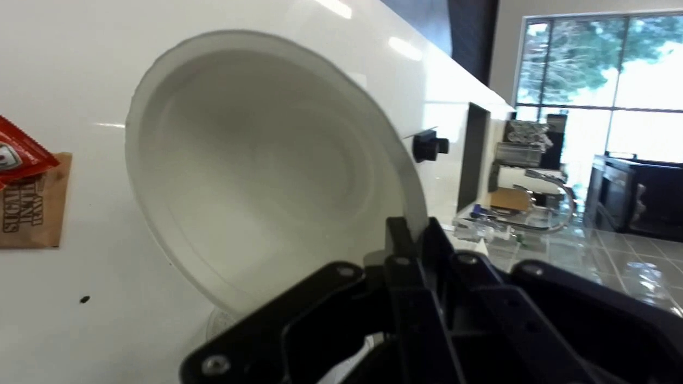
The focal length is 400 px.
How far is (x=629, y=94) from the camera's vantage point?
3.81 m

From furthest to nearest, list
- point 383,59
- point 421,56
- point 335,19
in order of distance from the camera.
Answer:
point 421,56, point 383,59, point 335,19

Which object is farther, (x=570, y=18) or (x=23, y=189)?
(x=570, y=18)

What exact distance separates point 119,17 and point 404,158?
9.43 inches

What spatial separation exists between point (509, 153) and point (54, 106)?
1921 millimetres

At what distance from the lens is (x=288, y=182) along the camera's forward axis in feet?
0.74

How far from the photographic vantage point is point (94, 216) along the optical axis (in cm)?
28.0

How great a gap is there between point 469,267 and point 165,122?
0.16 meters

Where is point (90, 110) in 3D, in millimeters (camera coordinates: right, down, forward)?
(-169, -55, 269)

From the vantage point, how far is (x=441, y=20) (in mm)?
2927

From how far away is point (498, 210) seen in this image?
1822 millimetres

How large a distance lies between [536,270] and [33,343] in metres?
0.30

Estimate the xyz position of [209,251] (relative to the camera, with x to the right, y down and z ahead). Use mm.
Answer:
(-74, 34, 225)

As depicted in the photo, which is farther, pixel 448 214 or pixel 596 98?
pixel 596 98

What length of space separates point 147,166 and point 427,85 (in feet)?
2.41

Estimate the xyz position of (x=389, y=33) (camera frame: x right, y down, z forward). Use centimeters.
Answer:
(7.8, -26.2, 65.9)

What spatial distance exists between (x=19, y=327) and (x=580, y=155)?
14.883ft

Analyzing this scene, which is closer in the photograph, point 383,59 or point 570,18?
point 383,59

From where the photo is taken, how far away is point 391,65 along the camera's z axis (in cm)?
68.4

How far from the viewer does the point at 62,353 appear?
273mm

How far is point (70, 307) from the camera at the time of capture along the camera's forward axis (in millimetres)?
274

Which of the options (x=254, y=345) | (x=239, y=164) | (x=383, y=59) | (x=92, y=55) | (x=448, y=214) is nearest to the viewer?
(x=254, y=345)

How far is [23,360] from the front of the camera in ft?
0.83
